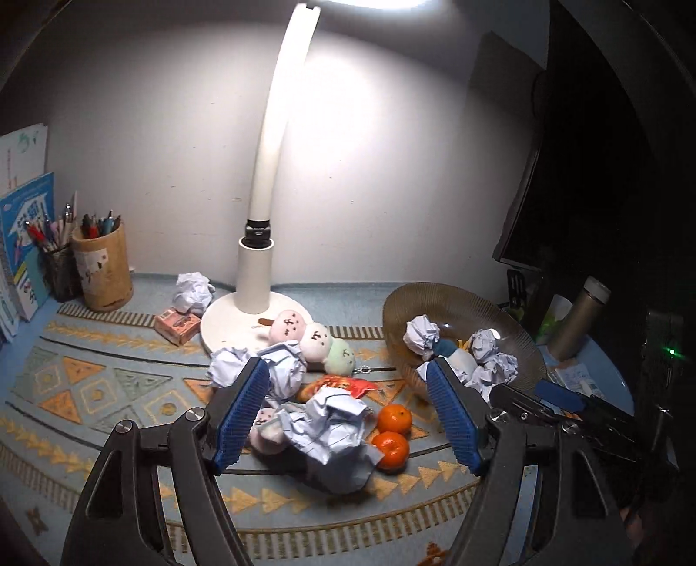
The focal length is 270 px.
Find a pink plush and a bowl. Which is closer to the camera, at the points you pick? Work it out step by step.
Pink plush: at (288, 327), depth ≈ 30.0 cm
Bowl: at (455, 309), depth ≈ 45.4 cm
Depths: 30.0 < 45.4
Closer to the camera: pink plush
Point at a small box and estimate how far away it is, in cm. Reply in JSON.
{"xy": [177, 327], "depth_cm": 29.2}
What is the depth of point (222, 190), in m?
0.333
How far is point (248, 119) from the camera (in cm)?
28.8
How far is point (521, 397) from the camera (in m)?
0.141
